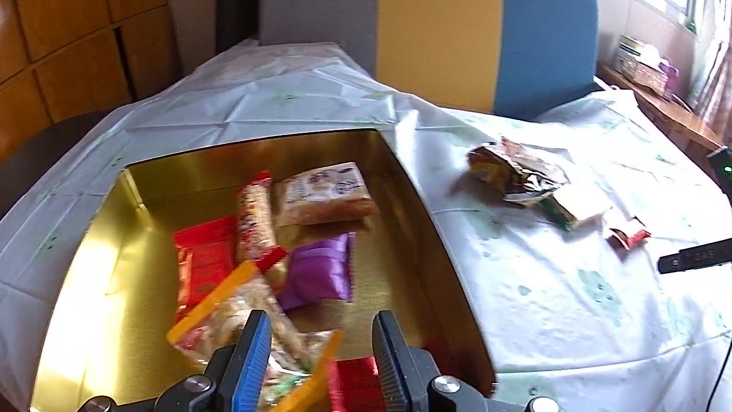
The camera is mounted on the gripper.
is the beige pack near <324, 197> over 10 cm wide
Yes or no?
No.

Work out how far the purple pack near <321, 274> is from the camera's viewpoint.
21.2 cm.

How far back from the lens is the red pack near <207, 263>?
25.6 cm.

